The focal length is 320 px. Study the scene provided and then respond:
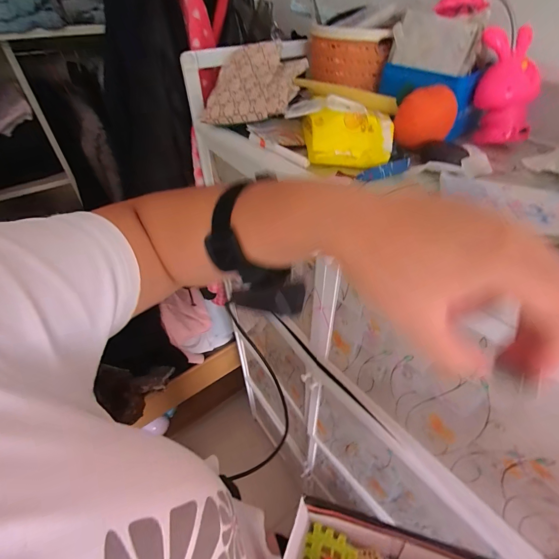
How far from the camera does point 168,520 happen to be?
0.570ft

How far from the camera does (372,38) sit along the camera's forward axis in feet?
1.606

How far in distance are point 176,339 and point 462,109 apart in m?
0.926

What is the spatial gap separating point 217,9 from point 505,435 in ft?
2.548

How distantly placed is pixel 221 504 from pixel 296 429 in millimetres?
704

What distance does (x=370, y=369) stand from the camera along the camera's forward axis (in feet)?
1.378

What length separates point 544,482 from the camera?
27.8 centimetres

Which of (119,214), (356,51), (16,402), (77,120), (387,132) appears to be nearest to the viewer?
(16,402)

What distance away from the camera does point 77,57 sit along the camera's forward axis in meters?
1.014

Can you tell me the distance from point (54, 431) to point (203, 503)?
3.68 inches

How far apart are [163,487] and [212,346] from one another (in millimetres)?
945

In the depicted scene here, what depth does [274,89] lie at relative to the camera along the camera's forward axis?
0.448 m

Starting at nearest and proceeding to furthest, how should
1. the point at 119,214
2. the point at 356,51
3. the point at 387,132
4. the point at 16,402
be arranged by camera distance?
1. the point at 16,402
2. the point at 119,214
3. the point at 387,132
4. the point at 356,51

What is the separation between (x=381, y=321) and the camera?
1.187 ft

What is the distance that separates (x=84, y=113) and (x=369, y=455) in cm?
116.3

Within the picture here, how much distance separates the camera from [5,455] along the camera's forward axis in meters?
0.151

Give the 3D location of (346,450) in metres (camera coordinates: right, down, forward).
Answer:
(0.126, 0.317, 0.575)

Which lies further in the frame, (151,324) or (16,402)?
(151,324)

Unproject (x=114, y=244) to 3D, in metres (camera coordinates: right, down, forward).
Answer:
(-0.125, -0.026, 0.246)

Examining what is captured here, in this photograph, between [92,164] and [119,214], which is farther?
[92,164]

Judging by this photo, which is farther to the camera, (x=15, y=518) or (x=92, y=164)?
(x=92, y=164)

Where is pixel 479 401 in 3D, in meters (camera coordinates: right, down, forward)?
(0.196, 0.120, 0.300)

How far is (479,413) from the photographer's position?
30.7cm
